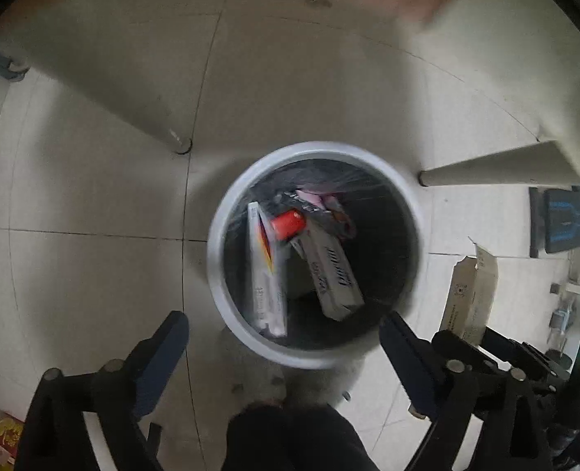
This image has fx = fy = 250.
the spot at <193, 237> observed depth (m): 0.476
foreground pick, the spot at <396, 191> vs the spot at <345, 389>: spot at <396, 191>
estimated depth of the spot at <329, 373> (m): 0.488
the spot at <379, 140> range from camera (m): 0.511
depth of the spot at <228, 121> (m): 0.456
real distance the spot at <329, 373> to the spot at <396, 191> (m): 0.417
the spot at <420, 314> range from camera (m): 0.598
